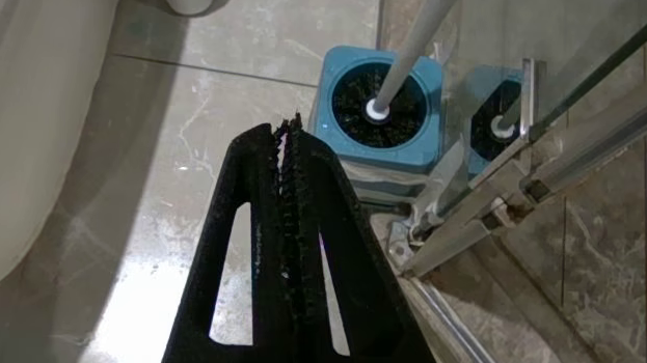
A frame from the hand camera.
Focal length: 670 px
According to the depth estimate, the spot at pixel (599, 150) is 33.2 cm from the camera.
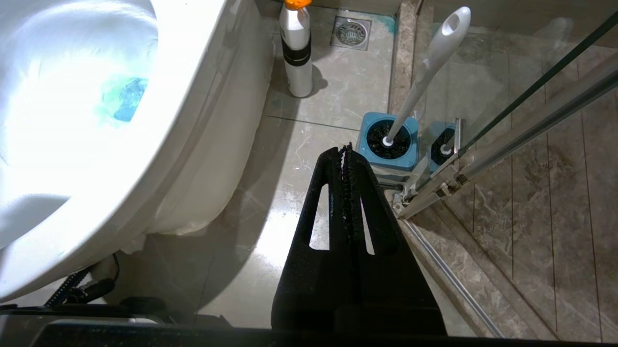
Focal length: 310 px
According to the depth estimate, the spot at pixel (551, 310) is 59.9 cm from the camera.
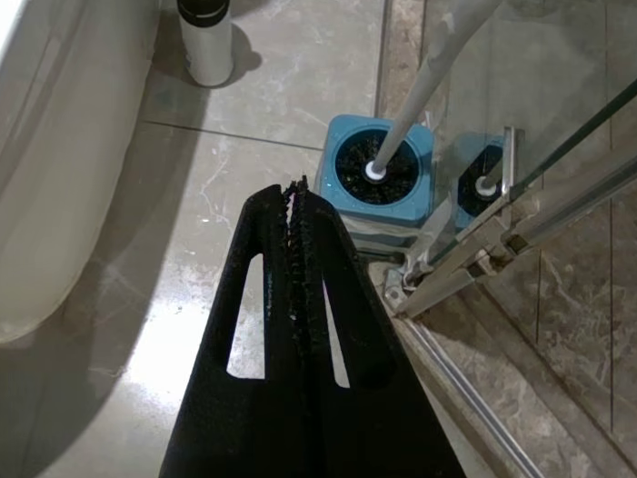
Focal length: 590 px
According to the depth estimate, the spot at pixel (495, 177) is 40.8 cm from the camera.
